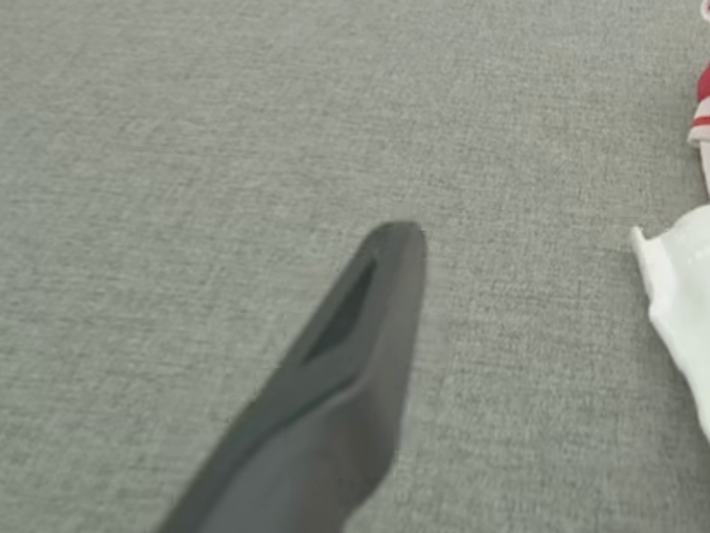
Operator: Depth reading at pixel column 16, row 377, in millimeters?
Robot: 195 millimetres
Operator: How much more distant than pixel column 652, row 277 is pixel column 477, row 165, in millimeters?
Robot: 47 millimetres
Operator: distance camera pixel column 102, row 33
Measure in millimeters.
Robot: 297 millimetres
